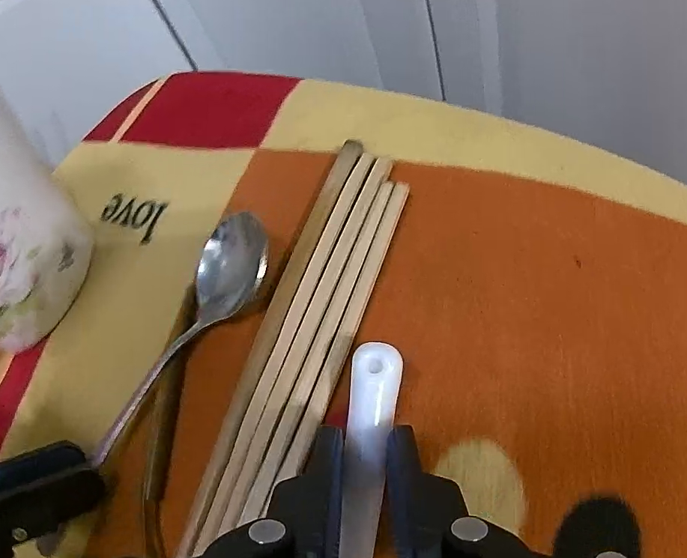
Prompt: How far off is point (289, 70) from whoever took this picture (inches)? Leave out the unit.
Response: 25.7

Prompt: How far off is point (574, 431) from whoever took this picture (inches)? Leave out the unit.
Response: 4.6

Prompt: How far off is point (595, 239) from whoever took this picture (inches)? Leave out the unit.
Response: 5.8

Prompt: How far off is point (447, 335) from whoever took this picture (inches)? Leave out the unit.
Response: 5.7

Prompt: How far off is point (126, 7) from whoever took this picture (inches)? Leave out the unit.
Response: 22.6

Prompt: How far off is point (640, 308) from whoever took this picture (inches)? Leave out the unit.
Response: 5.1

